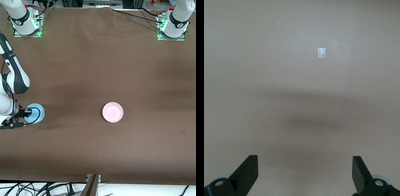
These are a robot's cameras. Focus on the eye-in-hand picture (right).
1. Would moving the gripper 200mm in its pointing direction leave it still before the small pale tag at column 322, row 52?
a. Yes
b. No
a.
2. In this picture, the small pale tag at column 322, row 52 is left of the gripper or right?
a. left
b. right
b.
